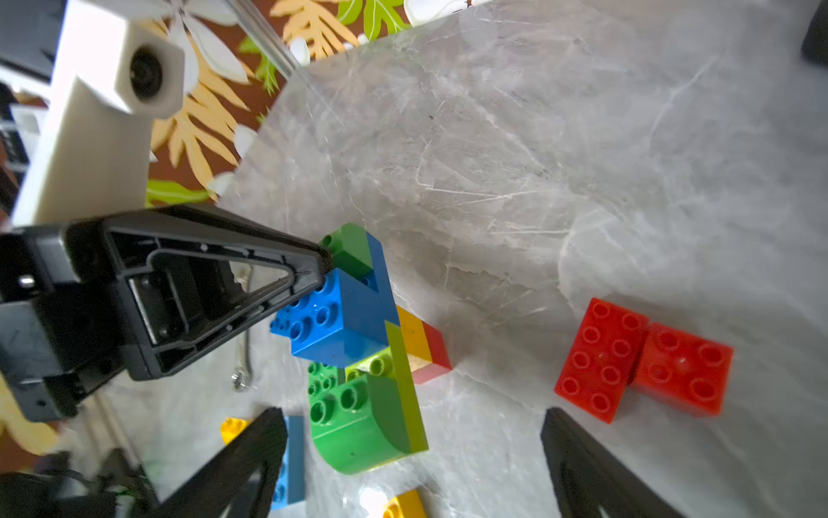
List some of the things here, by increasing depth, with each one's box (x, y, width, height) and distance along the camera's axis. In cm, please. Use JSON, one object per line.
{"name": "green toy brick", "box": [308, 363, 103, 111], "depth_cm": 12.0}
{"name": "red toy brick", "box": [632, 323, 102, 93], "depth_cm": 14.2}
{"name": "yellow toy brick", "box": [345, 321, 83, 132], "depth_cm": 15.4}
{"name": "red toy brick", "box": [555, 298, 94, 125], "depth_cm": 17.6}
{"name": "yellow toy brick", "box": [397, 306, 36, 67], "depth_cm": 20.0}
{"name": "red toy brick", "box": [412, 322, 40, 63], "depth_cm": 21.9}
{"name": "metal wrench", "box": [231, 264, 21, 128], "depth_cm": 34.2}

